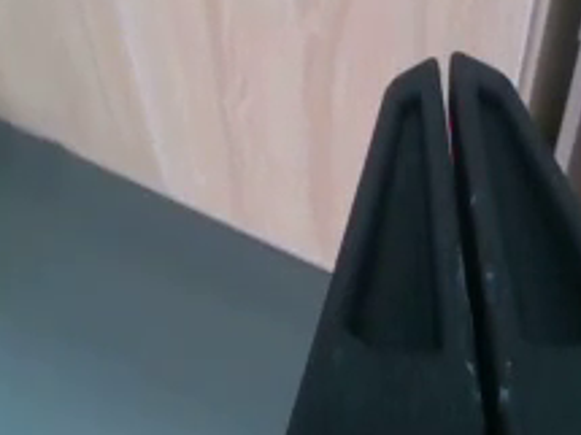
The real-world distance between the spot at <271, 379> and the spot at <555, 33> is approximately 0.571m.
The image puts the spot at <352, 93> at a depth of 0.820m.
The spot at <104, 77> lies at roughly 0.995m from the camera.
The camera depth at the spot at <271, 360> is 1.104m.
The distance between the lens and the spot at <271, 379> is 1.091m.
Measured from the camera, the spot at <136, 406> is 1.083m away.
Seen from the camera, the spot at <555, 33> lies at a depth of 0.685m.
